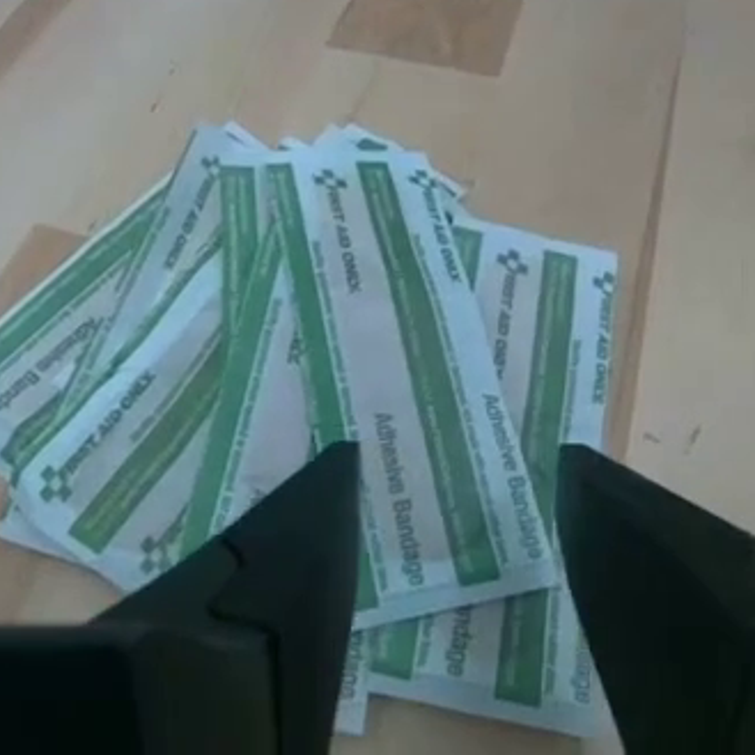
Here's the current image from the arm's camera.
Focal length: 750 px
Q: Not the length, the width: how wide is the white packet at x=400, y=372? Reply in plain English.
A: From the image, the width of the white packet at x=400, y=372 is estimated at 35 mm.
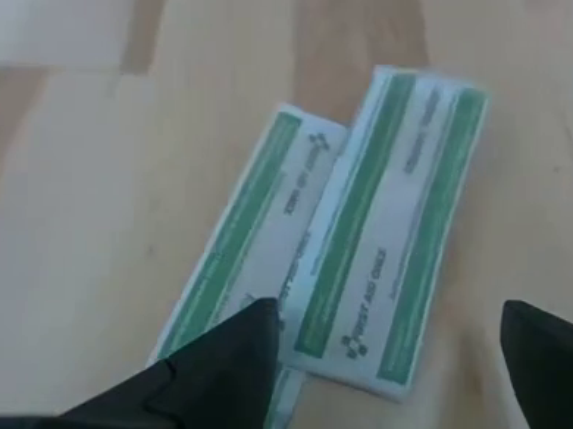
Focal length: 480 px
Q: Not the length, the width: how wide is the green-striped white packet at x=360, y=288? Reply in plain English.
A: From the image, the width of the green-striped white packet at x=360, y=288 is estimated at 35 mm.
